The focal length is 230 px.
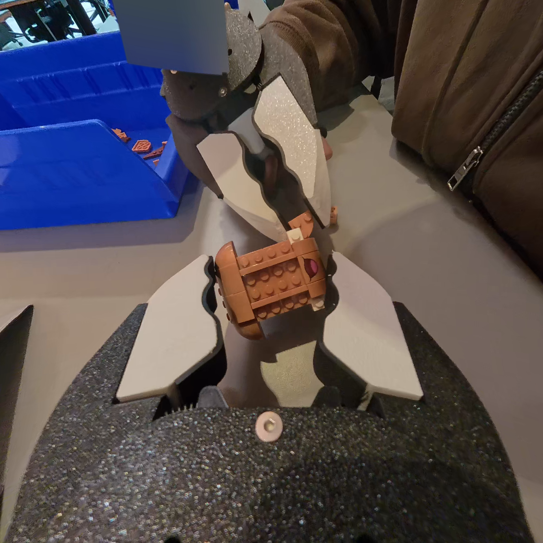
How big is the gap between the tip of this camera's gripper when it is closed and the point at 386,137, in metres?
0.234

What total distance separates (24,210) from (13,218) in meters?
0.030

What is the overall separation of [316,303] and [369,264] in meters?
0.083

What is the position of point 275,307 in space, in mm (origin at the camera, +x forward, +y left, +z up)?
(127, -2, -20)

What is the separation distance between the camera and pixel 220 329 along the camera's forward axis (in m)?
0.078

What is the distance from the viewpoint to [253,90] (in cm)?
14.2

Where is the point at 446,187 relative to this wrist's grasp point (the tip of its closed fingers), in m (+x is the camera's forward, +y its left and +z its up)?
(0.072, -0.168, 0.070)

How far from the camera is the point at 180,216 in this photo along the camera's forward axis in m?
0.241

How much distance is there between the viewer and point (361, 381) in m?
0.063

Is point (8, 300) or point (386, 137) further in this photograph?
point (386, 137)

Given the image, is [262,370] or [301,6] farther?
[301,6]

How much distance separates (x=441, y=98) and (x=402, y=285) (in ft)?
0.486

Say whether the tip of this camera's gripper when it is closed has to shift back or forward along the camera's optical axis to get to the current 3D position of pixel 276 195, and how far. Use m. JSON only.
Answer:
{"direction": "forward", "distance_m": 0.095}

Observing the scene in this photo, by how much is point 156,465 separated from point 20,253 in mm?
320

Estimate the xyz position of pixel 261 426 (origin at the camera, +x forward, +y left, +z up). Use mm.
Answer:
(51, 2, -35)

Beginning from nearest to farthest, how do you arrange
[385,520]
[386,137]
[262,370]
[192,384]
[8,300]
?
[385,520] < [192,384] < [262,370] < [8,300] < [386,137]

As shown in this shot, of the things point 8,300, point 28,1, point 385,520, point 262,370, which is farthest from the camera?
point 28,1

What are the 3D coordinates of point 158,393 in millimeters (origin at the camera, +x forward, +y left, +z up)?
(60, 30, -32)

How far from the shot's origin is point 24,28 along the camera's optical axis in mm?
2680

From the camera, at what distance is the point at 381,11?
0.248 metres

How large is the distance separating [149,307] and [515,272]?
0.239m

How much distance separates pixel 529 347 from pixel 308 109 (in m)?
0.198

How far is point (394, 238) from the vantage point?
194mm

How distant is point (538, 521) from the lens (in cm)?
10.6

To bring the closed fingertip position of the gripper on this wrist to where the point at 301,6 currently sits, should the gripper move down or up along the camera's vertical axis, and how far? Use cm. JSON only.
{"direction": "up", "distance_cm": 25.1}

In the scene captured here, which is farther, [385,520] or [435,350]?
[435,350]

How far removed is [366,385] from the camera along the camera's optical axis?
62mm
